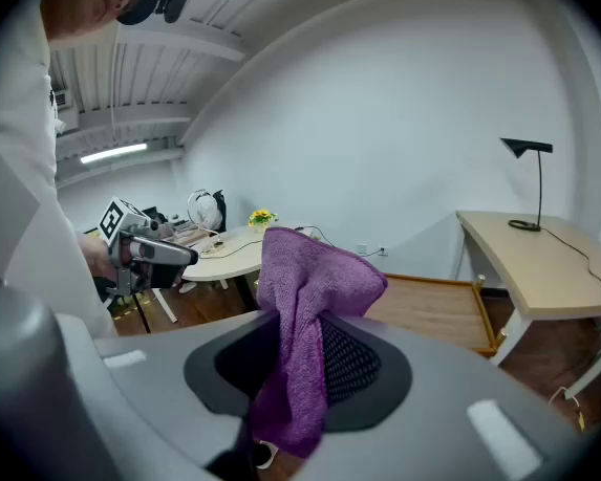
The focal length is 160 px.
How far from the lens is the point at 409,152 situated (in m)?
0.868

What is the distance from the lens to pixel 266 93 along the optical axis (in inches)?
49.41

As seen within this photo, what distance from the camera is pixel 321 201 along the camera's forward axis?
1.424 m

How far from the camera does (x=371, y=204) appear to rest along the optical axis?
1172 millimetres

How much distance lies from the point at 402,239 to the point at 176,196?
4.249 m

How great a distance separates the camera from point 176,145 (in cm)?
261.4

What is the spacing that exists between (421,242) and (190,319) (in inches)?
86.90

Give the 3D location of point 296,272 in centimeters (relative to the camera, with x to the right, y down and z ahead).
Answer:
(-0.3, 2.3, 10.8)

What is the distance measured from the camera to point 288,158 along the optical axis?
4.712 feet

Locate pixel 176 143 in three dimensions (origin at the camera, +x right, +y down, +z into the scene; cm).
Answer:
(-274.1, -211.4, 258.9)

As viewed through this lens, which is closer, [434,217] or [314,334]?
[314,334]

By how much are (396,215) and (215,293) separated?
6.578 feet

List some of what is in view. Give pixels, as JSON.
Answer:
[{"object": "desk lamp", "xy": [524, 146]}]

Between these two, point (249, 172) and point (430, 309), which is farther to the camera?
point (249, 172)

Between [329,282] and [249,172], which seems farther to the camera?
[249,172]

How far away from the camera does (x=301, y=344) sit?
9.7 cm

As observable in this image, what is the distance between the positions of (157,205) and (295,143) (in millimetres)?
3435

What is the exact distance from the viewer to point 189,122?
80.84 inches
